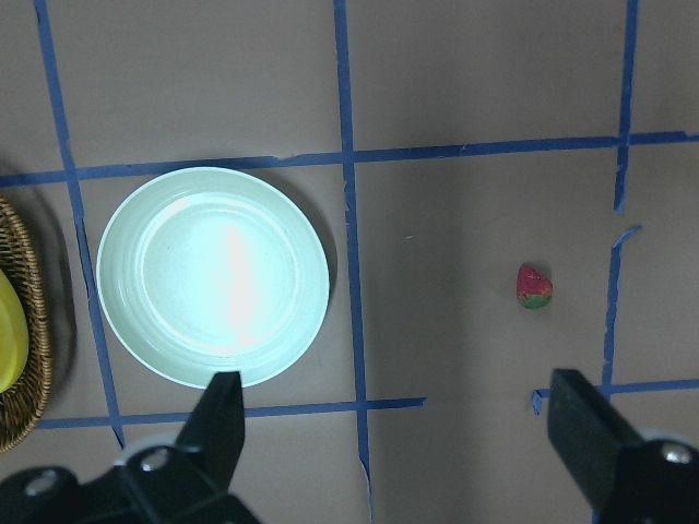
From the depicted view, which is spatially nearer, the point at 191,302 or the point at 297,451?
the point at 191,302

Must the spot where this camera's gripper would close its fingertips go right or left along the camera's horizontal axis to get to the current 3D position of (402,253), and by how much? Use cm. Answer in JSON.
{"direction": "right", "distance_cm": 2.8}

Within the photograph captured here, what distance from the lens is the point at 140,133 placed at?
42.9 centimetres

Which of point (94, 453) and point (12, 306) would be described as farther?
point (94, 453)

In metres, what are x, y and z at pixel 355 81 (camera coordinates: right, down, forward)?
(-0.003, -0.149, 0.424)

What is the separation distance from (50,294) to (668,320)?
574 mm

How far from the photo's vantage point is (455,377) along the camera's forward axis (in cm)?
49.0

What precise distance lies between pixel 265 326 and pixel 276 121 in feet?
0.596

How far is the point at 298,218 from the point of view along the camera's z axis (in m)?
0.434

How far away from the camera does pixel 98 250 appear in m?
0.431

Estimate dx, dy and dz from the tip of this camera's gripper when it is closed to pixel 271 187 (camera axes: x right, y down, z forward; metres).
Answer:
(-0.083, -0.099, 0.263)

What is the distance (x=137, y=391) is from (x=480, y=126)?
397mm

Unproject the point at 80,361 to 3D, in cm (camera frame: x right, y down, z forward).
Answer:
(-26.0, 9.5, 47.6)

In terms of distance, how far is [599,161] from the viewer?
1.460 ft

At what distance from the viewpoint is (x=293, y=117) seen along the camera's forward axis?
1.407 feet

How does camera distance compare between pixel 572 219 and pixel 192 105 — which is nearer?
pixel 192 105

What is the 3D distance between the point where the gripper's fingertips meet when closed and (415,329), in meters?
0.321

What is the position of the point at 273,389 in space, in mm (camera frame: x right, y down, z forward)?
(-81, 123, 487)

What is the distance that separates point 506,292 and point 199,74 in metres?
0.327

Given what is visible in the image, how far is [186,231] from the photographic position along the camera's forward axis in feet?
1.455

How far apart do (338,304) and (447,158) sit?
0.162m

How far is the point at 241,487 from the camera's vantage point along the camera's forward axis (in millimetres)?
512

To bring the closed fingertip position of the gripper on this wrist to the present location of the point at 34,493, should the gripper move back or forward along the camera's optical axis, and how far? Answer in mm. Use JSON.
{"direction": "back", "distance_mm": 71}

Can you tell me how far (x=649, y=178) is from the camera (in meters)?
0.450

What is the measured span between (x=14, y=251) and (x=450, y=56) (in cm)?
40.2
